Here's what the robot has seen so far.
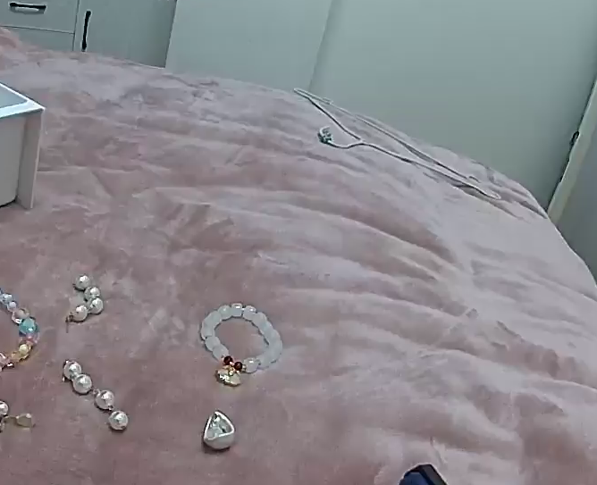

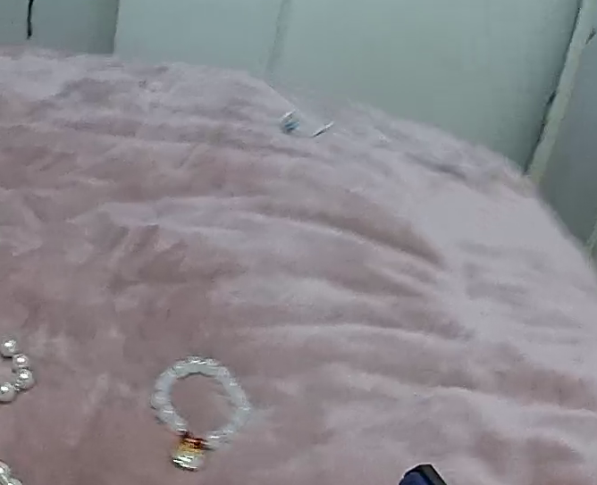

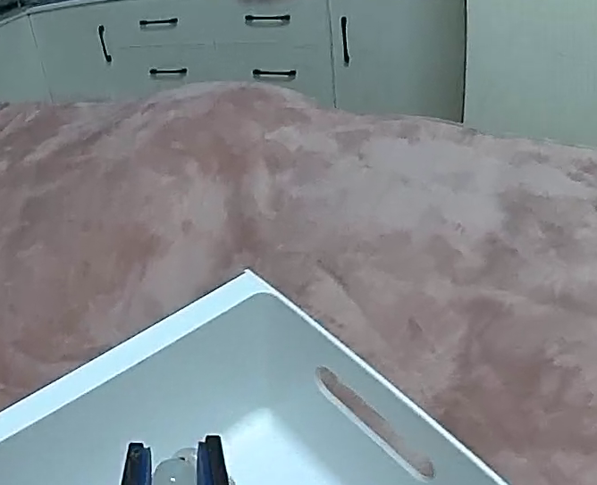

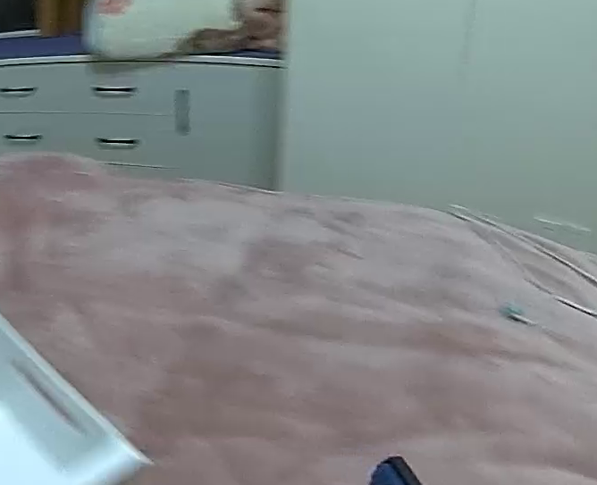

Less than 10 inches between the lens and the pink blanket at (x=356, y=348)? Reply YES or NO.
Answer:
NO
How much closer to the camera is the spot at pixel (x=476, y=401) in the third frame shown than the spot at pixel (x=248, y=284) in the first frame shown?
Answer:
4.4 inches
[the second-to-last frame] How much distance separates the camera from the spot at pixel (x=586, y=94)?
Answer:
40.1 inches
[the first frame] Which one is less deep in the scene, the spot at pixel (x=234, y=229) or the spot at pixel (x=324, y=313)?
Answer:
The spot at pixel (x=324, y=313)
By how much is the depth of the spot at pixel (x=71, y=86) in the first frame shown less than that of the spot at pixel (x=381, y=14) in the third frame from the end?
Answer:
23.9 inches
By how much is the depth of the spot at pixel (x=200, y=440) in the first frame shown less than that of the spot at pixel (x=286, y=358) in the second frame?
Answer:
2.2 inches
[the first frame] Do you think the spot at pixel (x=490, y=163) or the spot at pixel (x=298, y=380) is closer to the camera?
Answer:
The spot at pixel (x=298, y=380)
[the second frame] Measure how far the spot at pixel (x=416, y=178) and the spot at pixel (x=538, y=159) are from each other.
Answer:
42.4 inches
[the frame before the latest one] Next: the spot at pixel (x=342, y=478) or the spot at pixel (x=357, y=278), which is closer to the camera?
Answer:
The spot at pixel (x=342, y=478)
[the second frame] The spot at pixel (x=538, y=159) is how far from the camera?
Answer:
61.1 inches
